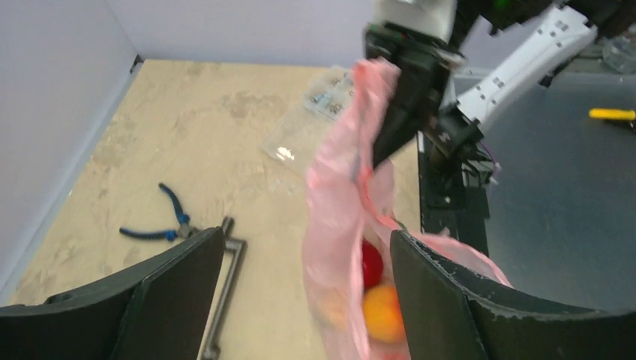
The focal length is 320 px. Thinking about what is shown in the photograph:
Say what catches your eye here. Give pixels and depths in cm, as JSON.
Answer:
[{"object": "red fruit", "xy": [370, 264], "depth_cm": 48.7}, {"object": "bag", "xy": [337, 202], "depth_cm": 31.1}, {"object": "orange fruit", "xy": [382, 311], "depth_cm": 47.8}]

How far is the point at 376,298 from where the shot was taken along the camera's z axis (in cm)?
48.9

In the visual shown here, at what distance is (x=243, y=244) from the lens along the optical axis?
0.563 meters

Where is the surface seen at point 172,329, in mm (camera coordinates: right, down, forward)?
(-45, 44, 95)

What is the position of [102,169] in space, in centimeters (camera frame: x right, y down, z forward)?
(-46.8, -2.9, 67.6)

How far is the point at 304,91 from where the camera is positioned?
0.770 meters

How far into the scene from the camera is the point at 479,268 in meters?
0.312

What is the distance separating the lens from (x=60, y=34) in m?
0.638

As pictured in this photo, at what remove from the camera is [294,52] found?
2.656 ft

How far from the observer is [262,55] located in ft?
2.709

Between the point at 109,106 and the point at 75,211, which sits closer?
the point at 75,211

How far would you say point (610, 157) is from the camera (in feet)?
2.109

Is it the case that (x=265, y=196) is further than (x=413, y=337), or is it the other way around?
(x=265, y=196)

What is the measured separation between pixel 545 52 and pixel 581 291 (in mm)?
381

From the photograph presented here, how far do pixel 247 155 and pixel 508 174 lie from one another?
20.85 inches

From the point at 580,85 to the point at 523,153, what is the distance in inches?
10.60

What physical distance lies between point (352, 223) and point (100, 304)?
267 millimetres

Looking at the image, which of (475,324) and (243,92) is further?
(243,92)
